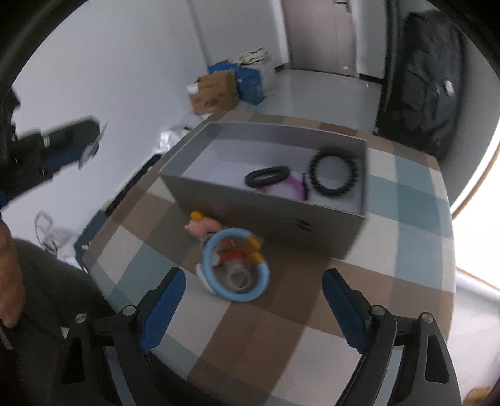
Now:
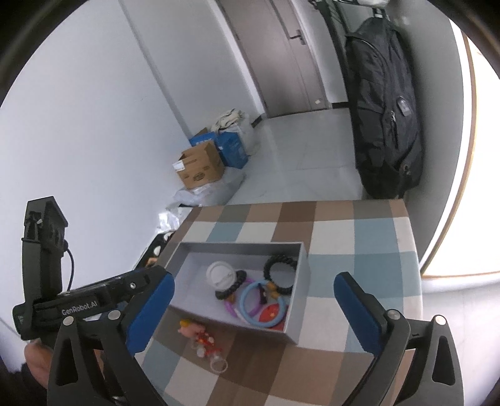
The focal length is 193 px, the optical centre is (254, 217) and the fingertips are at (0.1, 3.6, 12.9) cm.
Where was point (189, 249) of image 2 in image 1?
[216, 135]
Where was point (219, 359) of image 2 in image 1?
[240, 269]
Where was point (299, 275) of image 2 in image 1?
[368, 166]
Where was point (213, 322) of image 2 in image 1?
[246, 194]
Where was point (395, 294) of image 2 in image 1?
[433, 229]
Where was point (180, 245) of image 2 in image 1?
[206, 127]
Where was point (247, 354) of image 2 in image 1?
[280, 266]
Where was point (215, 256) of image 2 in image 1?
[248, 144]
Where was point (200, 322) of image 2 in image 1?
[216, 216]
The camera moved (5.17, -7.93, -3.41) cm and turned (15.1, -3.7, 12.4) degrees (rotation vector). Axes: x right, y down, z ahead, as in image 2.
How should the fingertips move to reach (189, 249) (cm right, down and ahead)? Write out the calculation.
Match in image 1: (216, 135)
Lens distortion: too large to triangulate
Depth ~ 27.4 cm
Right of the camera ~ -9.7 cm
Down from the camera ~ 4.8 cm
From the fingertips = (right, down, depth) - fingertips = (-9.7, 4.8, 27.4) - (0.1, 3.6, 12.9) = (-9.8, 1.2, 14.5) cm
Between the fingers? no
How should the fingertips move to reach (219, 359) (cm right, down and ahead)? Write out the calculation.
Match in image 1: (240, 269)
Lens distortion: too large to triangulate
Depth ~ 17.8 cm
Right of the camera ~ -4.1 cm
Down from the camera ~ 16.6 cm
From the fingertips = (right, down, depth) - fingertips = (-4.1, 16.6, 17.8) - (0.1, 3.6, 12.9) = (-4.2, 13.0, 4.9) cm
Between the fingers? no
